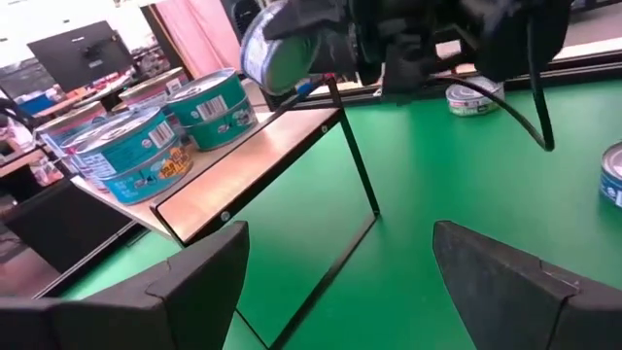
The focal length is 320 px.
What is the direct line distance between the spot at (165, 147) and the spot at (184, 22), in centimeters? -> Roughly 428.5 cm.
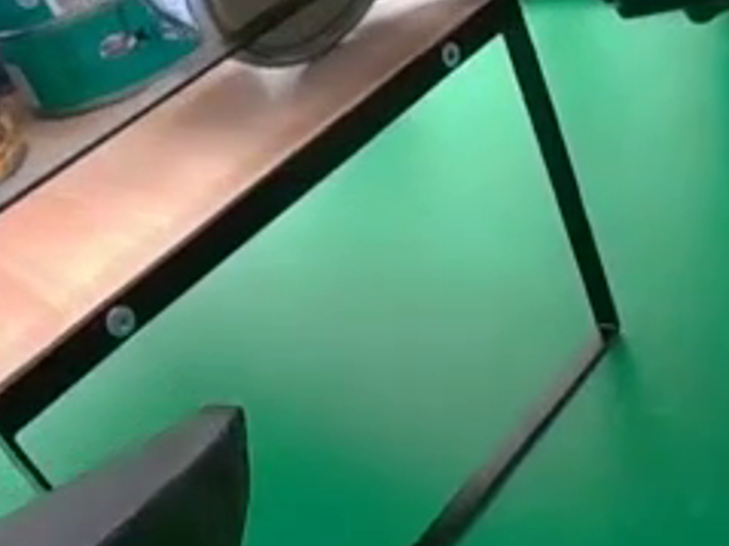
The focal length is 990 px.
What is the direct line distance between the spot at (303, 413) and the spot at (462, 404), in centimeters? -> Roughly 7.0 cm.
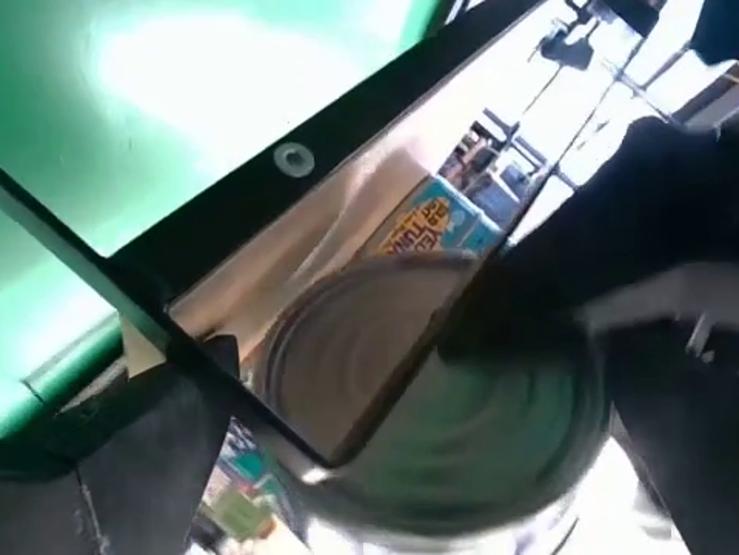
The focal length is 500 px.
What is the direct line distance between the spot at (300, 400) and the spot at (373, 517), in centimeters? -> Roughly 2.6 cm.
